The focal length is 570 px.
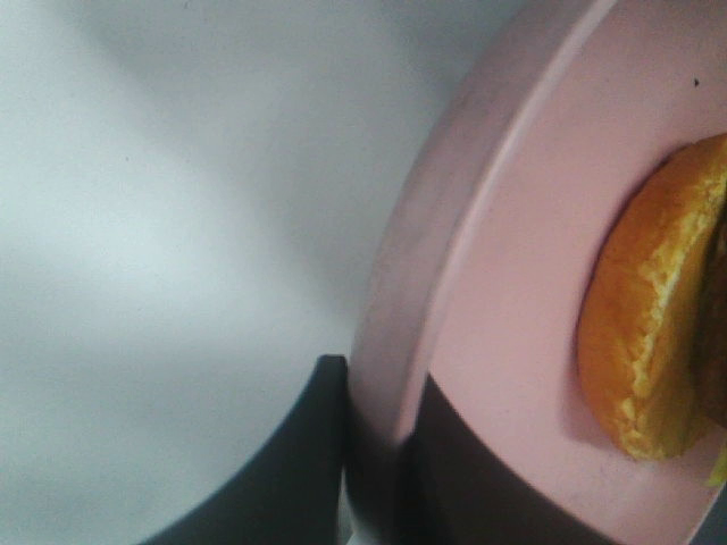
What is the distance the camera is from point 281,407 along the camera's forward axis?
0.247 m

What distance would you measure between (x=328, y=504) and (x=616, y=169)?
12.0 centimetres

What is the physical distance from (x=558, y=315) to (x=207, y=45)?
5.75 inches

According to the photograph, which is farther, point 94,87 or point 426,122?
point 426,122

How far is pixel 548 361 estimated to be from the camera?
157 millimetres

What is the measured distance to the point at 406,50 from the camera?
24.1 cm

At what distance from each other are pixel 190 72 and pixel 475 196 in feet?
0.487

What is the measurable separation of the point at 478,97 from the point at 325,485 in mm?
62

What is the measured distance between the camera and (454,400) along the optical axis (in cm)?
13.1

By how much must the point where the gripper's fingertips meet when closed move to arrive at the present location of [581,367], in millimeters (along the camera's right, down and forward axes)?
(62, 2, 43)

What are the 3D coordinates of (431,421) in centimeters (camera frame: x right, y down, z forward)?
(1.1, 2.7, 9.0)

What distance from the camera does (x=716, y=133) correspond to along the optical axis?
16.3 centimetres

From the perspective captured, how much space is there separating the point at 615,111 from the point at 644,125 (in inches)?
0.55

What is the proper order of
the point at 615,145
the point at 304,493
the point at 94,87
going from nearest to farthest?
the point at 304,493 → the point at 615,145 → the point at 94,87

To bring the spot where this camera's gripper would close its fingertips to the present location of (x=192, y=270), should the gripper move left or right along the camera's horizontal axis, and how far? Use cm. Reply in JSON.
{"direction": "left", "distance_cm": 6.4}

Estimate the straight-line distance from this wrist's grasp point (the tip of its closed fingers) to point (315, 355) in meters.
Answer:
0.132

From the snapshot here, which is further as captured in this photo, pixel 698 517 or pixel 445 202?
pixel 698 517

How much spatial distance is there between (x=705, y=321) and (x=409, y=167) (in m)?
0.136

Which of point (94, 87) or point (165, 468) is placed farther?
point (165, 468)

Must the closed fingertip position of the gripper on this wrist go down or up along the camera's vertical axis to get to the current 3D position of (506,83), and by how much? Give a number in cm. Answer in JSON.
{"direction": "up", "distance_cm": 5.7}

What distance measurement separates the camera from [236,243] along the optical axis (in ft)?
0.721

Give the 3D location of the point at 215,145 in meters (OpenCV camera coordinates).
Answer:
(-0.054, -0.038, 0.207)

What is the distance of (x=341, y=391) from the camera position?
99 millimetres

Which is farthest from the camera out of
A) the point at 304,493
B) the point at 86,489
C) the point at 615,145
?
the point at 86,489

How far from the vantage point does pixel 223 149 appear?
20.9 centimetres

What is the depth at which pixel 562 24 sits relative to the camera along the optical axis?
8.7cm

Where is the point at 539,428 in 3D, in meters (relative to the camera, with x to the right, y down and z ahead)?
(0.048, 0.049, 0.158)
